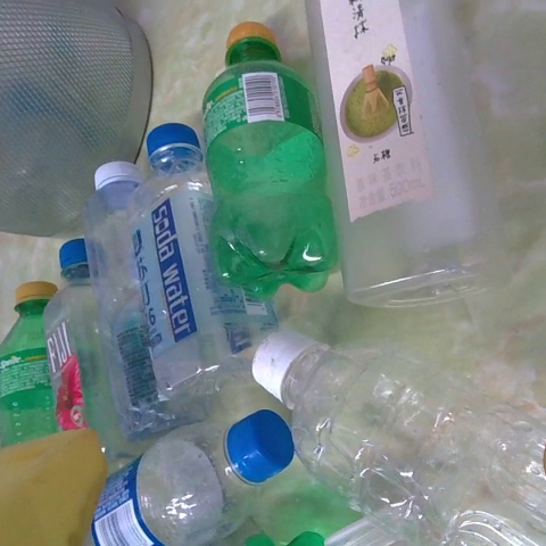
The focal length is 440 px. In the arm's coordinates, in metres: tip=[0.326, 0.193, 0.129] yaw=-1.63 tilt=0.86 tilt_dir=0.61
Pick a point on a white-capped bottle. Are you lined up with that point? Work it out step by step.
White-capped bottle: pixel (404, 433)
Going straight down, the gripper lands at: (441, 414)
Error right in the picture ≈ -0.011 m
Error up in the picture ≈ -0.007 m
Picture right, in the arm's axes = (cos(yaw), sin(yaw)) = (cos(-1.63), sin(-1.63)) = (-0.059, -0.998)
Picture up, in the arm's axes = (-sin(yaw), cos(yaw)) = (0.998, -0.059)
Move = error right × picture right + error up × picture up = -0.011 × (-0.059, -0.998) + (-0.007) × (0.998, -0.059) = (-0.006, 0.011) m
Goal = tip + move = (0.326, 0.193) + (-0.006, 0.011) = (0.320, 0.204) m
Length of the move = √((-0.006)² + 0.011²) = 0.013 m
Lined up (within 0.02 m)? 0.013 < 0.02, so yes
